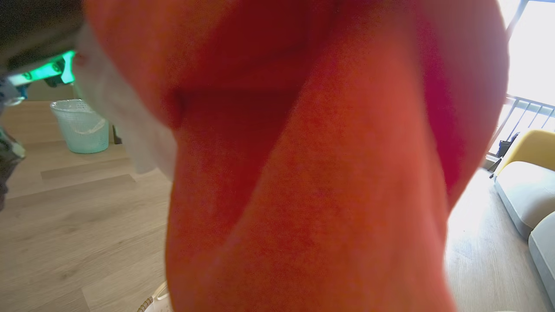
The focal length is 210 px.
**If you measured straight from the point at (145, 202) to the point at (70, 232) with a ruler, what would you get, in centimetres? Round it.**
26 cm

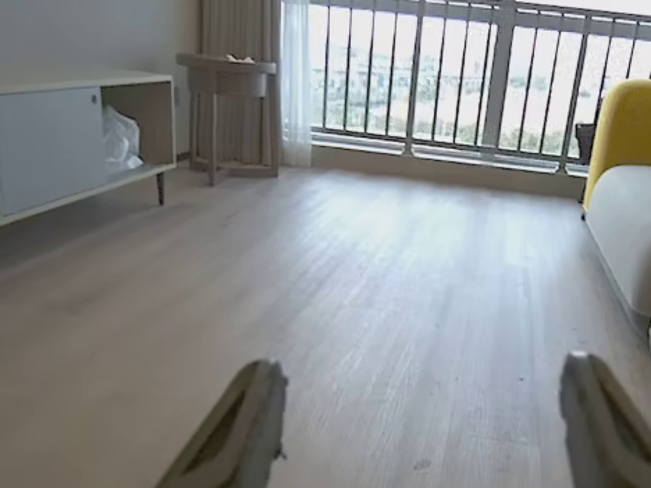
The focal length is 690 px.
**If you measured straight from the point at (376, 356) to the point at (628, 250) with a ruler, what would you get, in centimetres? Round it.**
73 cm

